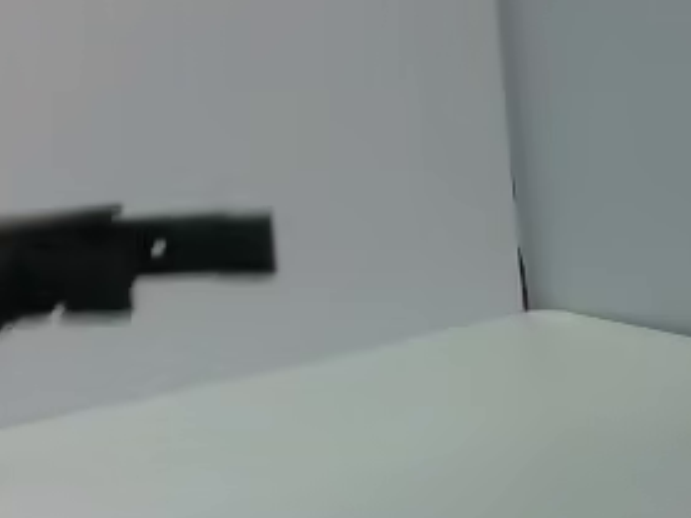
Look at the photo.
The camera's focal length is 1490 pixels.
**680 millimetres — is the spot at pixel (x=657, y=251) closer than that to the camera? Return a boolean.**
False

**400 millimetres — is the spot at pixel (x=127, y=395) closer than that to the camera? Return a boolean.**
False

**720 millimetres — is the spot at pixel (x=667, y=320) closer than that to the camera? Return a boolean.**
False

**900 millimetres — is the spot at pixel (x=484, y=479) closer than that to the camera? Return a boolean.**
True

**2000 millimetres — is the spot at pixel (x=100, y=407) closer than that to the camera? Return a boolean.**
True

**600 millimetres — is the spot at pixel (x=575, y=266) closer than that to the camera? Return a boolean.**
False

